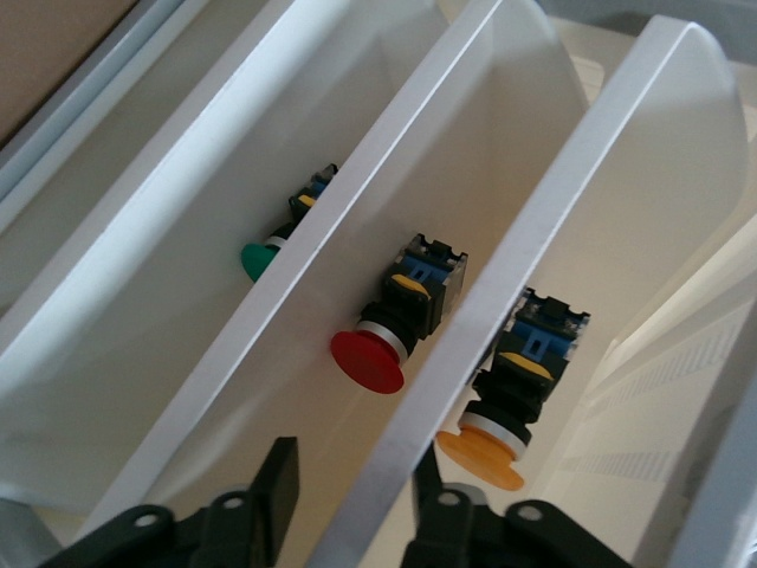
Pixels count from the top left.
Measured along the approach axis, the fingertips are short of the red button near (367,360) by 5 centimeters.
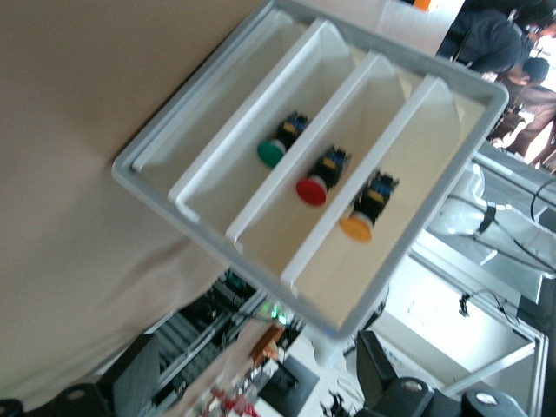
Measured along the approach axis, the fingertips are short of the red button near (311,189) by 23 centimeters.
